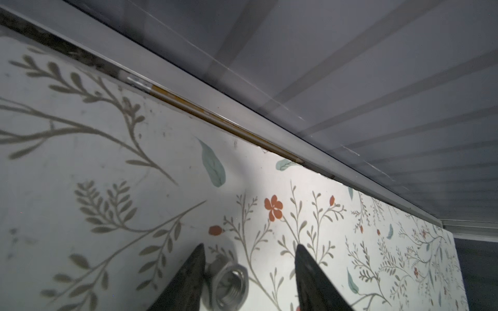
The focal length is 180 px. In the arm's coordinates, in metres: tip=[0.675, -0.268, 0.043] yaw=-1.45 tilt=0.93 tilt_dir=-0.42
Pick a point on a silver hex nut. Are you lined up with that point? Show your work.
Silver hex nut: at (232, 282)
Going straight down, the gripper lands at: (230, 251)
Offset right in the picture ≈ 0.001 m
Offset up in the picture ≈ -0.016 m
Picture right, in the arm's axes = (cos(yaw), sin(yaw)) = (cos(-1.45), sin(-1.45)) = (0.121, -0.993)
Picture up, in the arm's axes = (-sin(yaw), cos(yaw)) = (0.993, 0.121)
Move = offset right × picture right + offset up × picture up = 0.001 × (0.121, -0.993) + (-0.016) × (0.993, 0.121) = (-0.016, -0.003) m
Target = tip + move = (0.675, -0.268) + (-0.016, -0.003) = (0.659, -0.271) m
Distance to move = √((-0.016)² + (-0.003)²) = 0.016 m
Lined up (within 0.02 m)? 0.016 < 0.02, so yes
